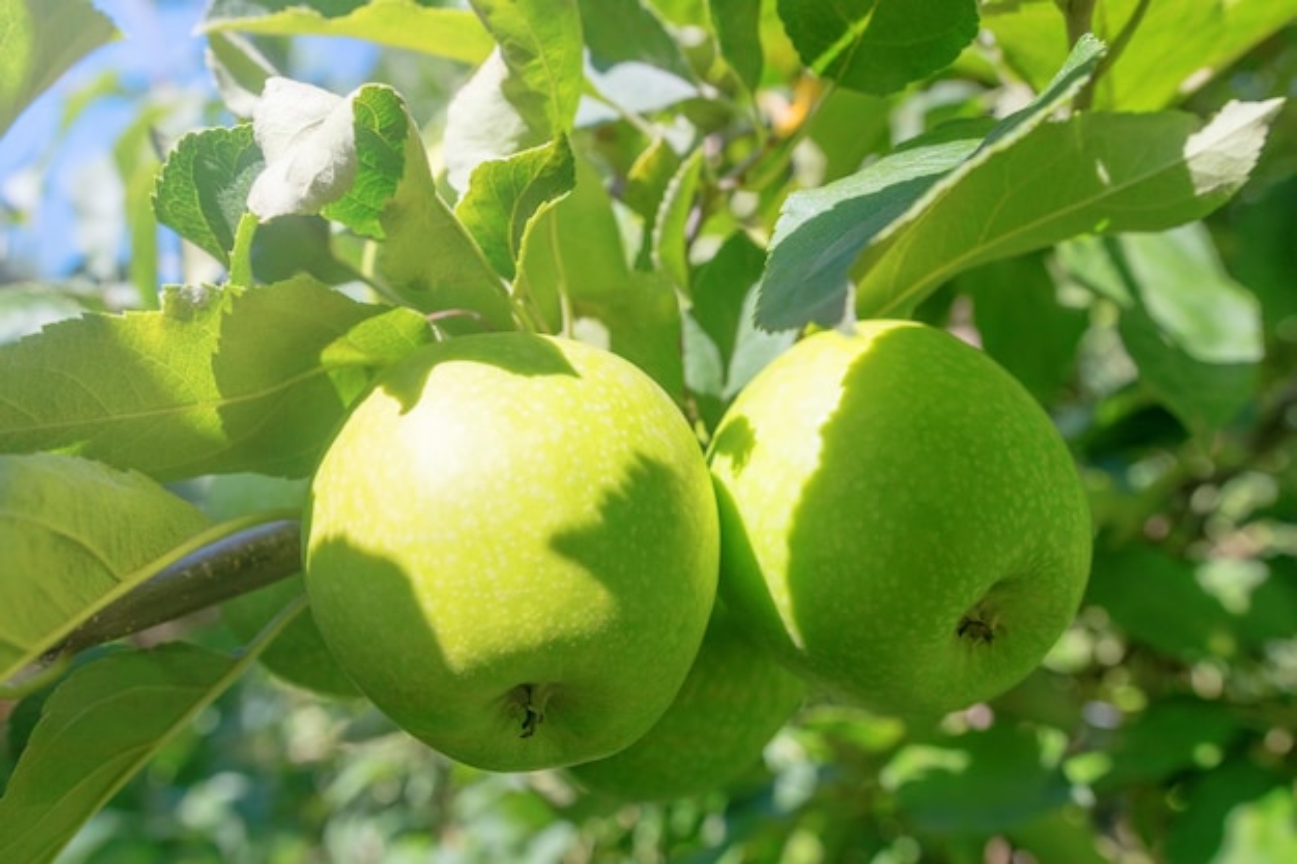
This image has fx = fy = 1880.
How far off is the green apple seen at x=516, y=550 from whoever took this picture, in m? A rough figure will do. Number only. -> 0.33
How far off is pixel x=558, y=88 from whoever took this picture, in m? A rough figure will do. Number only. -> 0.39
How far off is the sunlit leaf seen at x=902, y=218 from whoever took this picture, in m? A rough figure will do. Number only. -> 0.30
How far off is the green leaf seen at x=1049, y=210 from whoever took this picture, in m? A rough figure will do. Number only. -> 0.39
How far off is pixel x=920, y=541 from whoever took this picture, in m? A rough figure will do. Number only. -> 0.35
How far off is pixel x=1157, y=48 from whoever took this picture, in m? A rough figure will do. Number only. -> 0.45
